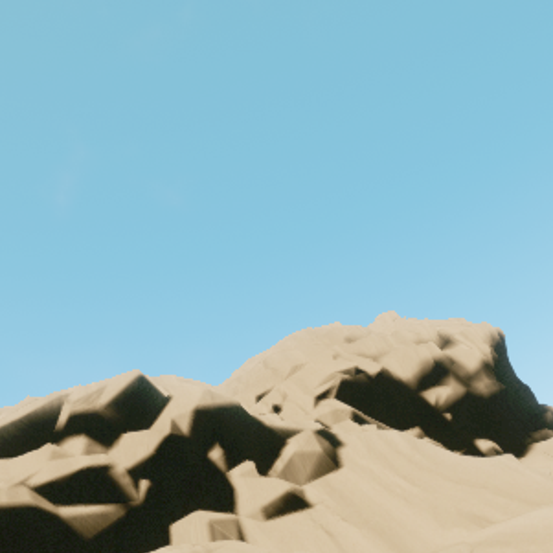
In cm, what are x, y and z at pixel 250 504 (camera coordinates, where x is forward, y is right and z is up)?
(1241, -57, -515)

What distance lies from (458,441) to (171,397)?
410 inches

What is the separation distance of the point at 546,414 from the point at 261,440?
14484mm

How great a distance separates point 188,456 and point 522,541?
24.8ft

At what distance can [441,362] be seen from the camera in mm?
22270

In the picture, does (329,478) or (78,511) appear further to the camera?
(329,478)

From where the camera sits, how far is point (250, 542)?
11.6 m

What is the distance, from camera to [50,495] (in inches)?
464

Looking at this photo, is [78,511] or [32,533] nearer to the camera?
[32,533]

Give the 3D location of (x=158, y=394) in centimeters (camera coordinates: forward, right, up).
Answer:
(1484, -301, -314)

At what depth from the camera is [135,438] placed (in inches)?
525

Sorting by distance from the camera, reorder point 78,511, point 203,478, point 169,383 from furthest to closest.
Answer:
1. point 169,383
2. point 203,478
3. point 78,511

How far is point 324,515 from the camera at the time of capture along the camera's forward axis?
39.4ft

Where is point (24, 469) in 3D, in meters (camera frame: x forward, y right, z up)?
(12.40, -5.50, -4.29)

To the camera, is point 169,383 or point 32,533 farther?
point 169,383

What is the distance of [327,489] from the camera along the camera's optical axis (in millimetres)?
12896

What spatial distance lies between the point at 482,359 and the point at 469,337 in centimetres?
181

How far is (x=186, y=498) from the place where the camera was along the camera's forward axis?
42.0ft

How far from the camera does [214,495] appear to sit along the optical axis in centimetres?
1291

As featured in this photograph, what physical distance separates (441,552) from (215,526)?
464 cm

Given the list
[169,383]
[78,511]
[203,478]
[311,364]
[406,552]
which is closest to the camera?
[406,552]

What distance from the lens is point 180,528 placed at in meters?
11.9

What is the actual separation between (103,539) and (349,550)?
200 inches
